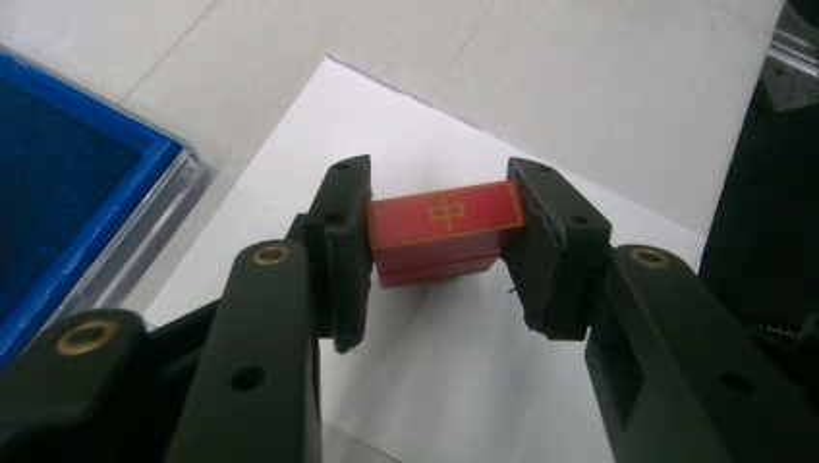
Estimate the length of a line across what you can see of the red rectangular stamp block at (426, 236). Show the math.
True size ≈ 3.0 cm
Edges: (372, 245), (524, 222)
Apparent size = √((524 − 372)² + (245 − 222)²) = 154 px
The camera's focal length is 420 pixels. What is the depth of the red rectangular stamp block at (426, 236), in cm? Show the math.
Distance = focal length × true size ÷ apparent size = 420 × 3.0 ÷ 154 = 8.2 cm
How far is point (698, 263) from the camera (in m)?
0.140
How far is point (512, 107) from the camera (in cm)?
15.5
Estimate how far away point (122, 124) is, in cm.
12.5
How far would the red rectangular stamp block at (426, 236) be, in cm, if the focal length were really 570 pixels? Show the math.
Distance = focal length × true size ÷ apparent size = 570 × 3.0 ÷ 154 = 11.1 cm
